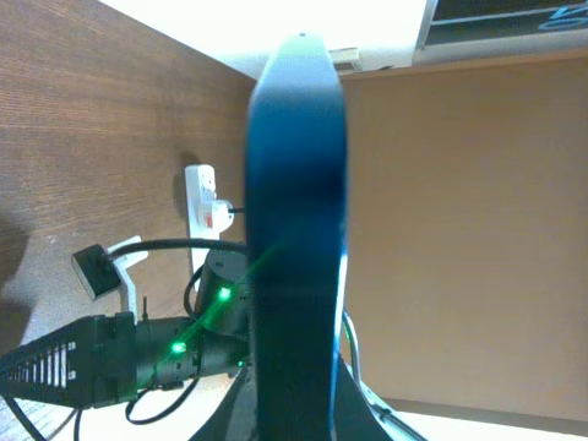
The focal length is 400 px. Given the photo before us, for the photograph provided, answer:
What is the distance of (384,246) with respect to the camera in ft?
3.143

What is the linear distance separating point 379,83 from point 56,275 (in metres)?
0.774

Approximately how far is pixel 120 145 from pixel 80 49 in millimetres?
111

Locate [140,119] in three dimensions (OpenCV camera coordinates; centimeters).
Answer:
(-20.2, -13.3, 52.9)

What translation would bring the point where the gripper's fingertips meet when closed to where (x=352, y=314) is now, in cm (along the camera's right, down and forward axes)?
(14.7, 20.4, 91.0)

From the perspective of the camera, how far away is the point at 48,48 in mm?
393

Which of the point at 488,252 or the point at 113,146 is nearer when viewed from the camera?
the point at 113,146

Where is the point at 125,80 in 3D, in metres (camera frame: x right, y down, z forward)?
(-0.211, -0.176, 0.502)

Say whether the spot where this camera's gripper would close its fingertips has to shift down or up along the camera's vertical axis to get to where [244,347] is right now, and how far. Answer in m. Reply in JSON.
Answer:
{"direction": "down", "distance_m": 0.081}

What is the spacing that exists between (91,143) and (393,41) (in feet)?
1.765

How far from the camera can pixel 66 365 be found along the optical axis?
295mm

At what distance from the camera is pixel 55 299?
39.1 centimetres

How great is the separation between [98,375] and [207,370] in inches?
3.46

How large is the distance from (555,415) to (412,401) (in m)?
0.326

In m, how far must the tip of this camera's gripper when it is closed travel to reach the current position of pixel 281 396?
0.033

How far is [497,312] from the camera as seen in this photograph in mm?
904

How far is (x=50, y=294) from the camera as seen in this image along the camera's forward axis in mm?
387

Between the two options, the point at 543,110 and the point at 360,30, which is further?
the point at 543,110

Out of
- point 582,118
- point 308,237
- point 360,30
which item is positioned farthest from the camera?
point 582,118

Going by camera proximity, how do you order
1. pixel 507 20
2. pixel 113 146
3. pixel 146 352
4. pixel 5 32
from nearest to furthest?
pixel 146 352 → pixel 5 32 → pixel 113 146 → pixel 507 20

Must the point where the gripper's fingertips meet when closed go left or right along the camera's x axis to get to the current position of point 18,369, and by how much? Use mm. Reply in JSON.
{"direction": "left", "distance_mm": 200}

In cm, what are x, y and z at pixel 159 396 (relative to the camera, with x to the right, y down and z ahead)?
(-18.4, 24.3, 55.0)

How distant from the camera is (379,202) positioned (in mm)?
948

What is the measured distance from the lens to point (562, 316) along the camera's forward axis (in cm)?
86.8

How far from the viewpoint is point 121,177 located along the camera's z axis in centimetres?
49.1

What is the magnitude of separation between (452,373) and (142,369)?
85.3 cm

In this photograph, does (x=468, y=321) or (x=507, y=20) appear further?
(x=468, y=321)
